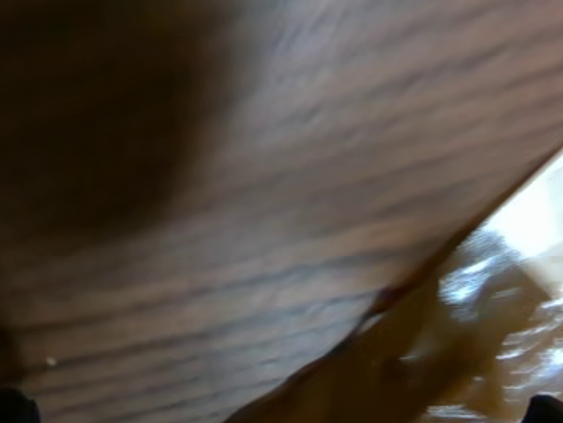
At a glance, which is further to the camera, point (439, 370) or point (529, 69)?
point (439, 370)

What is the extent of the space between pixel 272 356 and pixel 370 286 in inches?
0.99

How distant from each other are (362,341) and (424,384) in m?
0.022

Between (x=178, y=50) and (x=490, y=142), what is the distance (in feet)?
0.191

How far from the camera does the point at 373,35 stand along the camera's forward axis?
8.3 cm

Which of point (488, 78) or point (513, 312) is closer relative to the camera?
point (488, 78)

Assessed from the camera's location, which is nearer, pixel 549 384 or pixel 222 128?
pixel 222 128

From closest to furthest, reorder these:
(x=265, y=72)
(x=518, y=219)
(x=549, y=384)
1. (x=265, y=72)
2. (x=518, y=219)
3. (x=549, y=384)

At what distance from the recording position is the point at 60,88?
77 mm

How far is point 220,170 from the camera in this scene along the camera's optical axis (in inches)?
3.41

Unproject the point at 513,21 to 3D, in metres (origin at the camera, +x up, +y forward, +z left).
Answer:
(0.032, 0.087, -0.039)

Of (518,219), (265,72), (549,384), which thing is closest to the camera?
(265,72)

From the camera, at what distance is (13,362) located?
0.305 ft

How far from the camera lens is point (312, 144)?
8.8 centimetres

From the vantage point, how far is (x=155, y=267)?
9.1cm

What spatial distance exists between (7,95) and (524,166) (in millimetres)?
91

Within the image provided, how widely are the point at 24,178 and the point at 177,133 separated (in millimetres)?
25

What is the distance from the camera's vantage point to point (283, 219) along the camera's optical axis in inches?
3.65

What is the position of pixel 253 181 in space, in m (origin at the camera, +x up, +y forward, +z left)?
(0.005, 0.089, 0.005)

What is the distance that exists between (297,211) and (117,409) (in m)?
0.056

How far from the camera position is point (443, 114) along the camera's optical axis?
0.091 meters

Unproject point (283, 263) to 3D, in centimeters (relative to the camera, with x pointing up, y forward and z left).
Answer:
(-1.0, 9.6, 0.0)

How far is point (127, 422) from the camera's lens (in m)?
0.104
